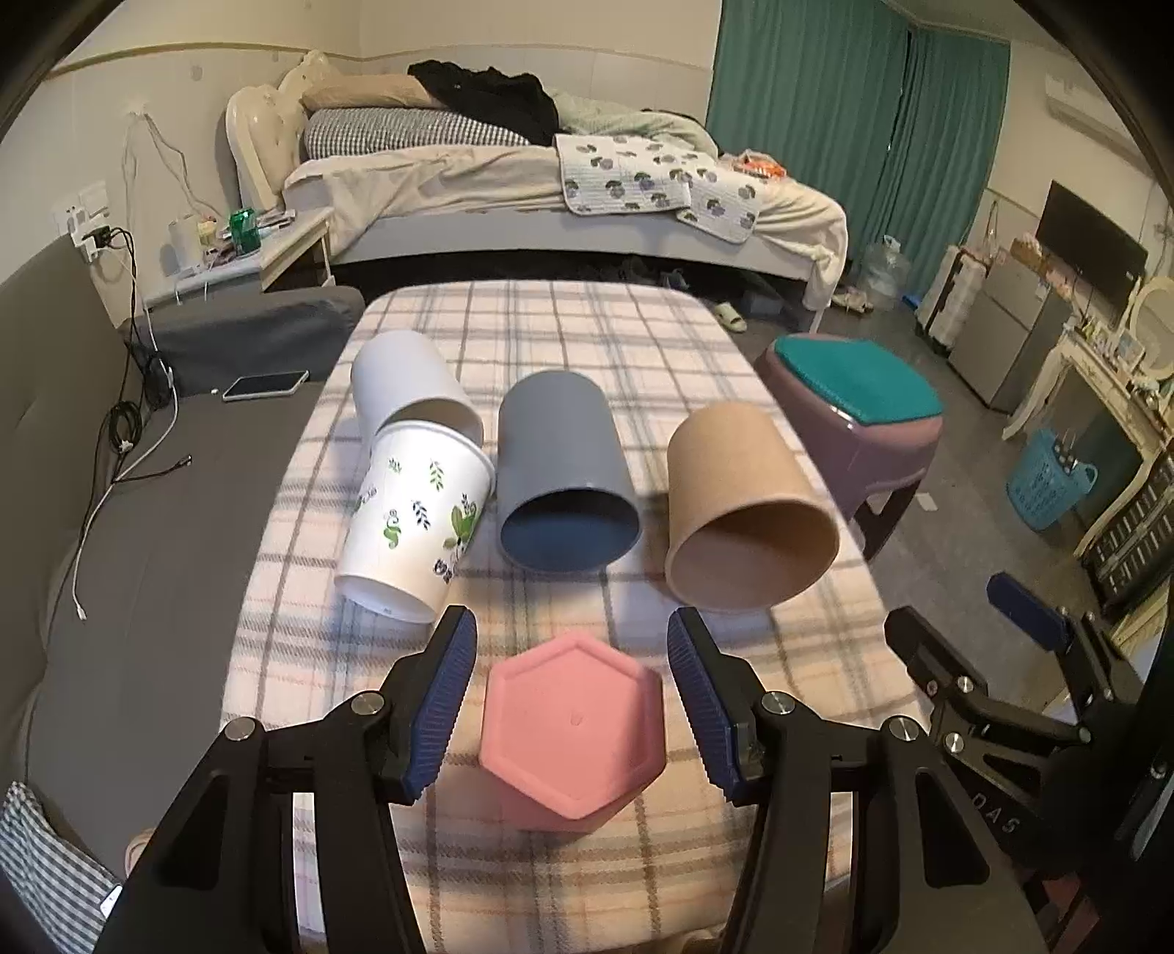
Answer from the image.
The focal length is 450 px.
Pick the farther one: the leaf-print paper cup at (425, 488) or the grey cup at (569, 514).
The grey cup.
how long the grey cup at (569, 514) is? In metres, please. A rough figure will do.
~0.11 metres.
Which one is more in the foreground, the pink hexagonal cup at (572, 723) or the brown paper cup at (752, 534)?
The pink hexagonal cup.
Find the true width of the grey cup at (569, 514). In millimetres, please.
~61 millimetres.
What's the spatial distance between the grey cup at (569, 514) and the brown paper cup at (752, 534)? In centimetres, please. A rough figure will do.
~11 centimetres.
